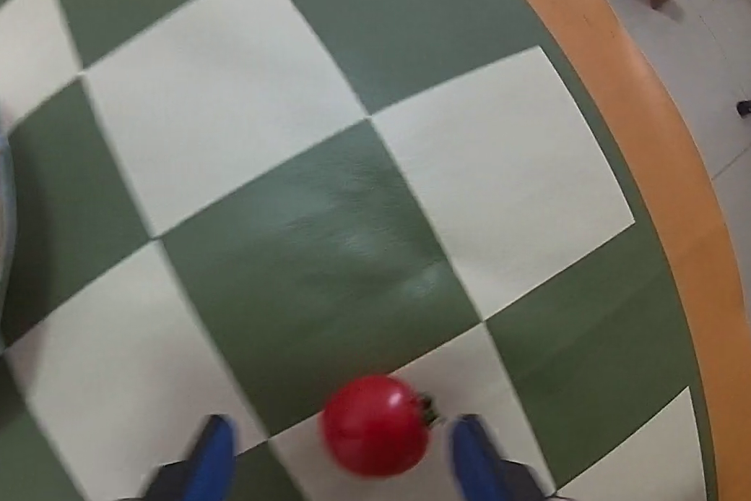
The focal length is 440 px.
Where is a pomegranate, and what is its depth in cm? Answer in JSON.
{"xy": [375, 426], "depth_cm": 11.7}
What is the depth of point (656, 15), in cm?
83.0
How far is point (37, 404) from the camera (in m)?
0.14
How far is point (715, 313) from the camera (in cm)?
14.0
